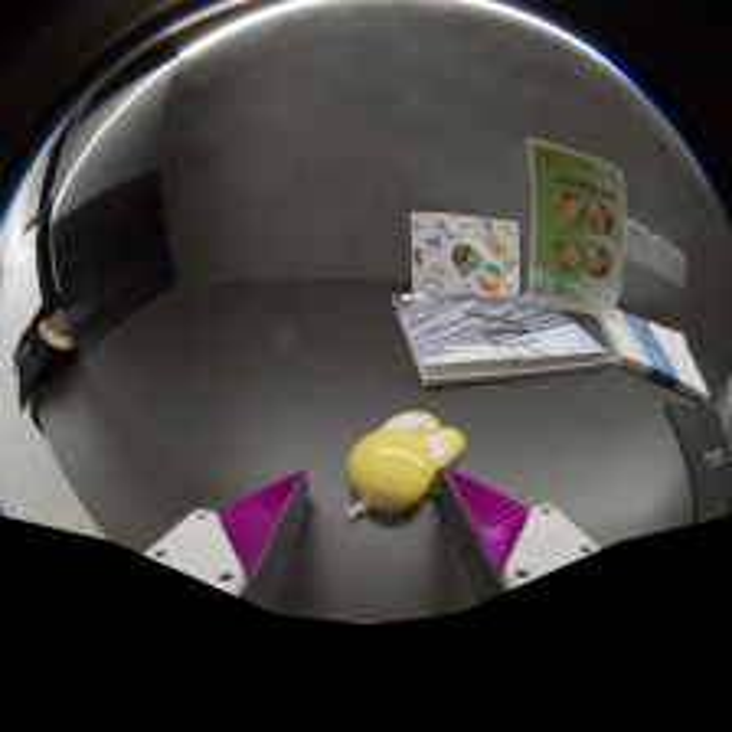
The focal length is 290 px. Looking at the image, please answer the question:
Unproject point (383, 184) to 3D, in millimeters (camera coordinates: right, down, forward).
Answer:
(33, -346, 470)

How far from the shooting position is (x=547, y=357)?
11.63 inches

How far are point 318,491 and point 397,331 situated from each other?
0.255 meters

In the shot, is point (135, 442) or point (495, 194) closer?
point (135, 442)

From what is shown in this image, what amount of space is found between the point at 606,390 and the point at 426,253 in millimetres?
370

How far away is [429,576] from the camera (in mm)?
139

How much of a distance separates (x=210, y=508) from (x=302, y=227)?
0.557 m

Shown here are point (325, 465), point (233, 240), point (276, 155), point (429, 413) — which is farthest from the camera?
point (233, 240)

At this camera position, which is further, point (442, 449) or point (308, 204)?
point (308, 204)

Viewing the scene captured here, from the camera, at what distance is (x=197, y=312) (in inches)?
20.00

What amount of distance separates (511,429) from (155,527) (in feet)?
1.073

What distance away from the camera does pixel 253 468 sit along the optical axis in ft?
0.701

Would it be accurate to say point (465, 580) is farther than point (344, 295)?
No

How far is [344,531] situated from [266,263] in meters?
0.617

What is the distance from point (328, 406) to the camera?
0.906 feet

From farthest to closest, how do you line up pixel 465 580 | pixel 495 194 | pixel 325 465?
pixel 495 194 → pixel 325 465 → pixel 465 580

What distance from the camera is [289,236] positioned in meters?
0.574

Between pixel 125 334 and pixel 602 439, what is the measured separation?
82.8 cm

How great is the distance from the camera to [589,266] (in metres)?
0.374

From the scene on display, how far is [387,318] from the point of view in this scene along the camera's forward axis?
43.0cm

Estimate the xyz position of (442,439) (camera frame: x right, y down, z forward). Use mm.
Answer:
(56, 54, 199)

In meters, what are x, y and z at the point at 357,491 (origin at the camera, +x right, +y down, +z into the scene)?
(-0.006, 0.084, 0.178)

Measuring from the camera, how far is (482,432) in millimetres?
238
